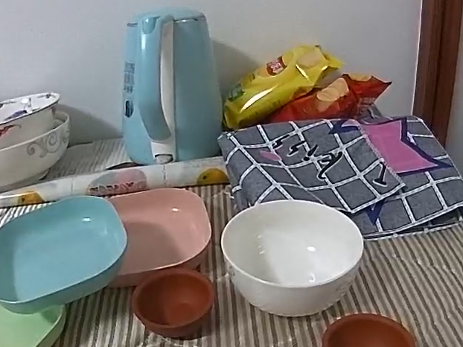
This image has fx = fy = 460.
Operator: Suppose the image is cut in two down the middle and only the left piece is saved. Is the part of the blue plate at (59, 253) in the saved piece?
A. no
B. yes
Robot: B.
Operator: Which side edge, right or left, would the blue plate at (59, 253) leave the frame through if it took the shortest horizontal path out?
A. right
B. left
Robot: B.
